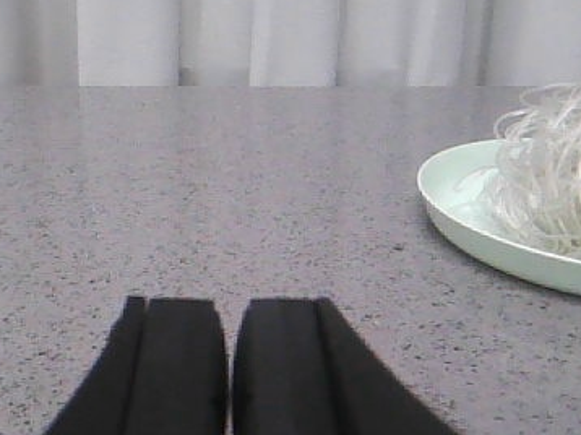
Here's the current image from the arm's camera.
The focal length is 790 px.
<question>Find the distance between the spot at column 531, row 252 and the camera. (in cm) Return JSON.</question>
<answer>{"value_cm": 35.0}</answer>
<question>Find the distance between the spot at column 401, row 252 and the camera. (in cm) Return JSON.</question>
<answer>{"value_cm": 39.5}</answer>
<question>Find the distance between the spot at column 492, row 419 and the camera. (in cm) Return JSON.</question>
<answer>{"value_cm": 27.5}</answer>
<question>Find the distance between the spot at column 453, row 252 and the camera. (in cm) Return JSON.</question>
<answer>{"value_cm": 39.6}</answer>
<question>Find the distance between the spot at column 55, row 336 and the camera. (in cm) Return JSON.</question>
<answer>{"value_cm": 31.1}</answer>
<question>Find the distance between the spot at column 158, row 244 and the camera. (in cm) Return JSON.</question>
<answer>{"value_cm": 39.4}</answer>
